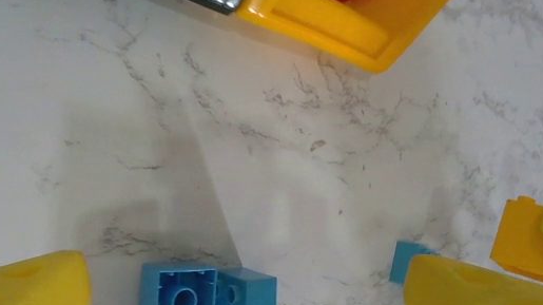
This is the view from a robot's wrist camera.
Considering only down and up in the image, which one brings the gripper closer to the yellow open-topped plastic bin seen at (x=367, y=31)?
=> Up.
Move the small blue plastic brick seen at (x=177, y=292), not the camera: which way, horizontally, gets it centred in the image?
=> Right.
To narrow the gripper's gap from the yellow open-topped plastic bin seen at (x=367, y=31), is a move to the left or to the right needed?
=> Right.
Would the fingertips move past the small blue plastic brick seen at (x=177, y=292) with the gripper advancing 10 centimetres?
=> Yes.
